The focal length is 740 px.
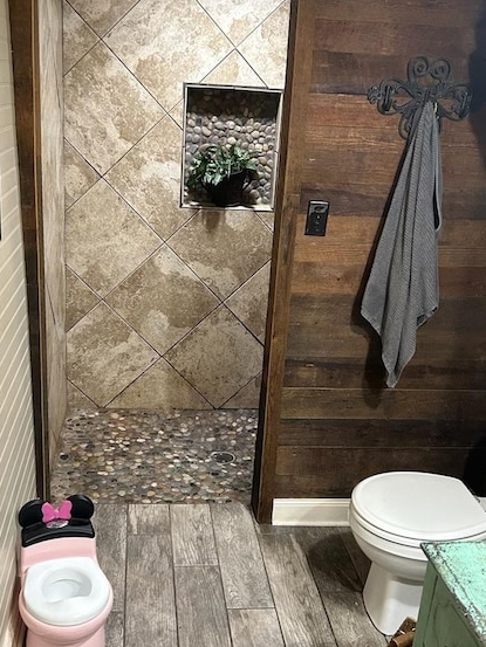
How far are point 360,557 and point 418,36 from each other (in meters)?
1.84

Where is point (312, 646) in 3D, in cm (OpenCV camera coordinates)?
(22, 101, 231)

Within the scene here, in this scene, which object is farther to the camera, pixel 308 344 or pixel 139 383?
pixel 139 383

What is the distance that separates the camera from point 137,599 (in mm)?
2454

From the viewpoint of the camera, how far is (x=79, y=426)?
3.62 m

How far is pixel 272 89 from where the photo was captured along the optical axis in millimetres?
3365

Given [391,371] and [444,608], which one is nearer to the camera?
[444,608]

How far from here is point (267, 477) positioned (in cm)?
284

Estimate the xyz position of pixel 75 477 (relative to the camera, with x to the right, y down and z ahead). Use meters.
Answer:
(-0.71, 0.66, 3.14)

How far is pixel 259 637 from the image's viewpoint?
2.33m

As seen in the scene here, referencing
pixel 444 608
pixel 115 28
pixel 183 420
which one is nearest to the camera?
pixel 444 608

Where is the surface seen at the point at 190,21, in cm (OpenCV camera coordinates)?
(-23, -132, 323)

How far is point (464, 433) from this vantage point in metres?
2.89

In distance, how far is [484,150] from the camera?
101 inches

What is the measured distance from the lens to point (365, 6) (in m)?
2.37

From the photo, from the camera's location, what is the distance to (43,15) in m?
2.60

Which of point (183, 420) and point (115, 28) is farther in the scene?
point (183, 420)

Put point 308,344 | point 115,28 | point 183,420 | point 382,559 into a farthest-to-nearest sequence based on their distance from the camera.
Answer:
1. point 183,420
2. point 115,28
3. point 308,344
4. point 382,559

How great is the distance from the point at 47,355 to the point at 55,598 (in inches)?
34.9

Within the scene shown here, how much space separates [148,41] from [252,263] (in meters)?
1.13

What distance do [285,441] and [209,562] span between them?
0.52 metres

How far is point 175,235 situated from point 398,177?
4.39 ft

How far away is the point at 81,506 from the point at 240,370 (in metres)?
1.61
